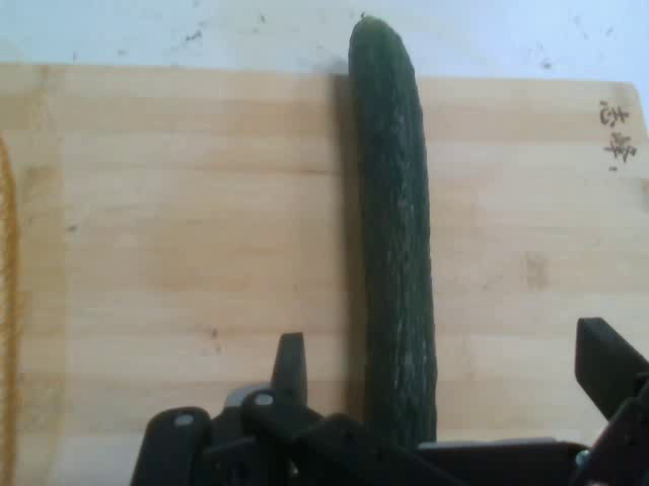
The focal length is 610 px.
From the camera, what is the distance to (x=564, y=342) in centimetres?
32.7

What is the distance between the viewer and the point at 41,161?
0.33 metres

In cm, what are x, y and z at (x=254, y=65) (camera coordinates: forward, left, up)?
(37.9, 4.4, 10.9)

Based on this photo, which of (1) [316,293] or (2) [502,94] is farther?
(2) [502,94]

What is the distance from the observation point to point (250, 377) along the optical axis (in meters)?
0.30

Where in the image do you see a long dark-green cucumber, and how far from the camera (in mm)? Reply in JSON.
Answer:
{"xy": [394, 233], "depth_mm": 310}

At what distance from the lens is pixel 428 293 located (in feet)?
1.01

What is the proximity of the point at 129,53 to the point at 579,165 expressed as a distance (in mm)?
278

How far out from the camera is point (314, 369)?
0.31m

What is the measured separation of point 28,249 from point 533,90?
0.998ft

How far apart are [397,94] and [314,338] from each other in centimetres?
13.7

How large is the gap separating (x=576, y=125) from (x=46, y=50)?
1.057ft

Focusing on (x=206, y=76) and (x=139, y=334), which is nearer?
(x=139, y=334)

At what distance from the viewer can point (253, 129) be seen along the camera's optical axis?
35.4 centimetres

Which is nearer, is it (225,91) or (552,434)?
(552,434)

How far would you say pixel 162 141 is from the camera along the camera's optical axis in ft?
1.14

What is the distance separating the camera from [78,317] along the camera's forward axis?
307mm

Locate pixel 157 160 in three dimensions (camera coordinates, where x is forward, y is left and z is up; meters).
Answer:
(0.342, 0.093, 0.046)
